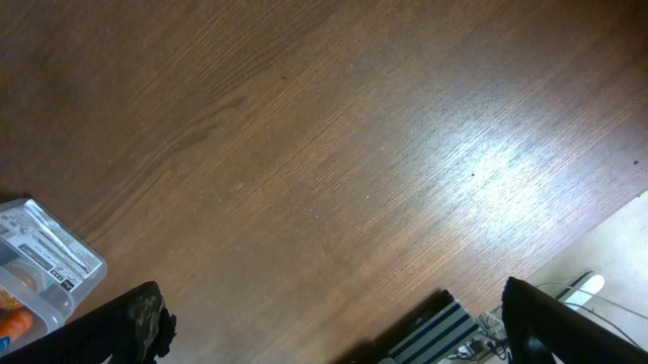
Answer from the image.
Q1. What is the depth value of the container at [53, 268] in millimetres? A rough figure will do. Number only.
A1. 290

Q2. What two moves in the plane at right angles to the fingers would put the TCP in line with the ribbed black strip at [451, 311] in millimetres? A rough figure will do. Number only. Use signs: + is right and down.
A2. (154, 235)

Q3. Give the along-axis distance from the fingertip plane to the ribbed black strip at [451, 311]. In millimetres, please. A rough figure will do. Number only.
A3. 221

